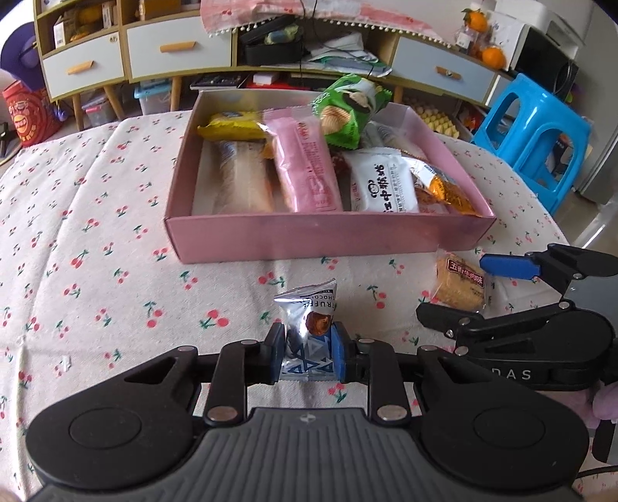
Q1. What's the camera depth reading for the spot at pixel (252, 136)?
A1. 0.232 m

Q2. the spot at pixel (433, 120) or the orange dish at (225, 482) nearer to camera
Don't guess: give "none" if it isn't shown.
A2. none

Q3. What distance is the silver chocolate packet from the camera at? Don't guess: give "none" if it isn't shown.
A3. 0.137 m

Q4. Give the pixel coordinates of the pink box. Don't guess: give "none" if it isn't shown.
A4. (329, 239)

